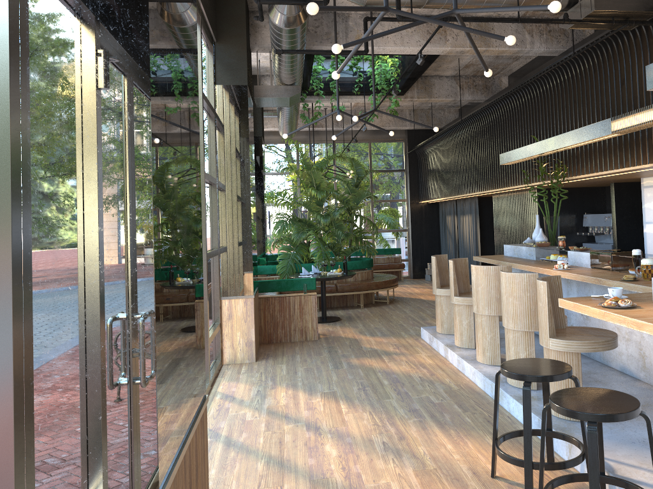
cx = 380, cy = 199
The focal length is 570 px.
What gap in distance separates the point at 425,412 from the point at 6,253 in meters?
3.72

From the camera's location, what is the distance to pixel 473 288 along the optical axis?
5.70 metres

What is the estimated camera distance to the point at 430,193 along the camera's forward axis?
14156 millimetres

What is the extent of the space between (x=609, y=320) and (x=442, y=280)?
14.4ft

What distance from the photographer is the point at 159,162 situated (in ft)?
6.21

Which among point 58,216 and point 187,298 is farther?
point 187,298

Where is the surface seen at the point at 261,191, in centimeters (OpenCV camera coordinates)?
(-223, -14, 1063)

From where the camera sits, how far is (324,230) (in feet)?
37.4

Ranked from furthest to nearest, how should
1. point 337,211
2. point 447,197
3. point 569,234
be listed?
point 447,197
point 337,211
point 569,234

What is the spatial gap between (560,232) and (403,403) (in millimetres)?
5354

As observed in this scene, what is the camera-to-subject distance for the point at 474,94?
1141cm

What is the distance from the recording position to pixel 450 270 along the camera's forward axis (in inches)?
253

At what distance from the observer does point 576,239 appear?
9.36 metres

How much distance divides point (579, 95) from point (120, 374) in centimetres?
637

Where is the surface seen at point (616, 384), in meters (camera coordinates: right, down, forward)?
(1.98, 1.56, 4.75)

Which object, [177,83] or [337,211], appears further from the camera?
[337,211]

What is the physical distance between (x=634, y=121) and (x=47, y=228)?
4515 mm

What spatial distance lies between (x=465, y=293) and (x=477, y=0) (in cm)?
326

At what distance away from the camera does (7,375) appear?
64.5 inches

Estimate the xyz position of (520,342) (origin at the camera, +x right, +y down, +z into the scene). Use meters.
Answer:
(1.17, 1.21, 4.75)

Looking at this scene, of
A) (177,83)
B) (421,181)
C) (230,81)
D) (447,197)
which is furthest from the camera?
(421,181)

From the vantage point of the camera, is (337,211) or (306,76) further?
(337,211)

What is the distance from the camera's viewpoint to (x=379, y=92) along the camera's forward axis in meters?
10.8
